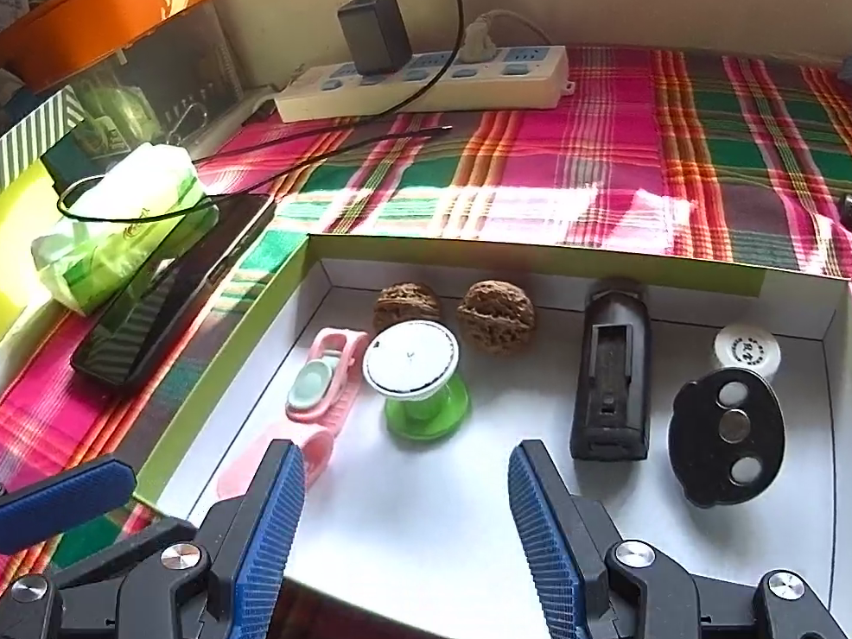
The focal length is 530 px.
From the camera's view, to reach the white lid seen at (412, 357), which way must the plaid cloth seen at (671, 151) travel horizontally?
left
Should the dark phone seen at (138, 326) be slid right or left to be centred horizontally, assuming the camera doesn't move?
right
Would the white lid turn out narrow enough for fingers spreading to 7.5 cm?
yes
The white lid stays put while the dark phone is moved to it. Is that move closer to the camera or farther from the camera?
closer
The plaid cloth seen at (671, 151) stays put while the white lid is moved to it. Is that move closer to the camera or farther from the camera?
farther
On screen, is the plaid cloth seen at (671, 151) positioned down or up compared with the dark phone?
up
